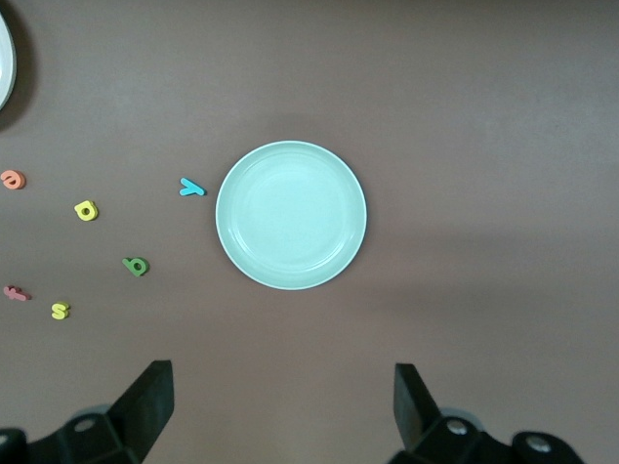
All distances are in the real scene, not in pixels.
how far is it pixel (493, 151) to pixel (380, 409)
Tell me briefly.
Around 41.3 centimetres, point to point.
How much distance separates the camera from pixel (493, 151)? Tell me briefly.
50.1 centimetres.
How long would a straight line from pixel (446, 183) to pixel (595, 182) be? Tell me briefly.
Roughly 20.2 centimetres in a straight line.
